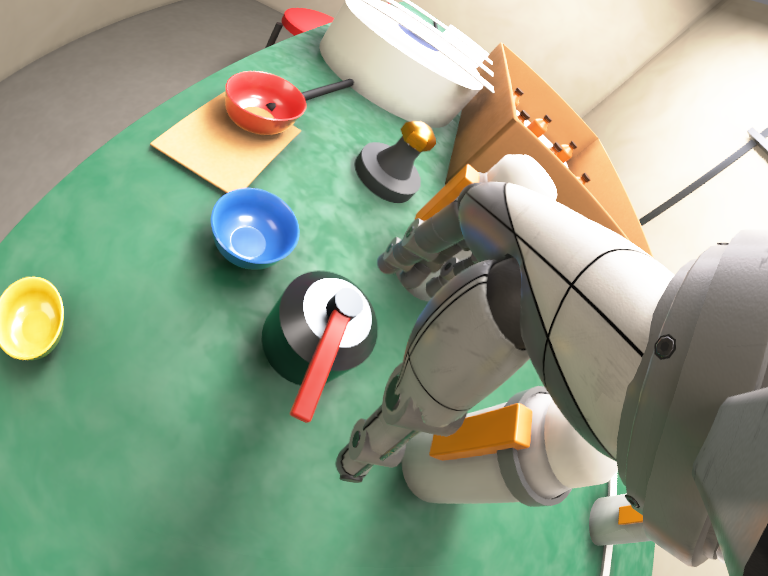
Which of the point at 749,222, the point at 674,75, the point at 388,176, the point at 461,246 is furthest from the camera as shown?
the point at 674,75

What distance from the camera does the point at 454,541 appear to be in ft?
1.02

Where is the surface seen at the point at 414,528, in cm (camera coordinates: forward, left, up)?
(29.9, -3.0, -24.0)

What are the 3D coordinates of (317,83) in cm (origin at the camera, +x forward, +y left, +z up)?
(55.5, 11.9, 36.5)

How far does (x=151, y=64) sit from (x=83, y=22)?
1.961ft

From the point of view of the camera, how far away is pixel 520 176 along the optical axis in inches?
12.04

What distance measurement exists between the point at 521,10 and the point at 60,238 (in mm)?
2834

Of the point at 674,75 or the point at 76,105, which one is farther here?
the point at 674,75

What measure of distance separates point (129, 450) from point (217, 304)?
0.503ft

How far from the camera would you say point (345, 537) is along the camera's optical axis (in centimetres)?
26.3

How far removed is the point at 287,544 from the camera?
0.23 metres

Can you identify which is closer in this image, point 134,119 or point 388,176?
point 388,176

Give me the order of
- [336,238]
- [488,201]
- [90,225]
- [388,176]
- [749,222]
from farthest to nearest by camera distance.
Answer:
[749,222]
[388,176]
[336,238]
[90,225]
[488,201]

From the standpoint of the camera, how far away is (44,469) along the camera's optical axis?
0.15 meters

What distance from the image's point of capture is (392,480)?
31.4 centimetres

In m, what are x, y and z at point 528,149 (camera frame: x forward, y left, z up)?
(0.502, -0.228, 0.219)

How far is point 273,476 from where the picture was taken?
0.853ft

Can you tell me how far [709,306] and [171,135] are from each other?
461mm

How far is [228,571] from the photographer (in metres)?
0.20

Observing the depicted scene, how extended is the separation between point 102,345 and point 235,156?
26.0 centimetres

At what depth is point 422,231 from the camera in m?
0.17

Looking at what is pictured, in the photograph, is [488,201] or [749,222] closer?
[488,201]

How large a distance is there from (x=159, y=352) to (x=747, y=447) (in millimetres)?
325
